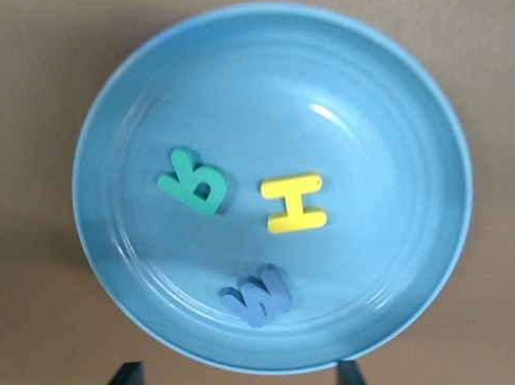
Width-wise, the blue plate comes in at 19.3cm.
